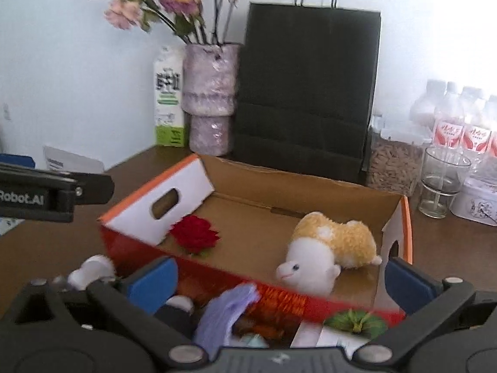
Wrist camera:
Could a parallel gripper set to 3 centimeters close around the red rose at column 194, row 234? No.
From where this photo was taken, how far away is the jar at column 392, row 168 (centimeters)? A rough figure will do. 57 centimeters.
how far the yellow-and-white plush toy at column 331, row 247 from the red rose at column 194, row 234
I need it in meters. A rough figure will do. 0.17 meters.
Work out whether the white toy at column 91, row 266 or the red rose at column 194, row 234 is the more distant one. The red rose.
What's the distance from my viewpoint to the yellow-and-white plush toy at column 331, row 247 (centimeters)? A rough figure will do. 36 centimeters.
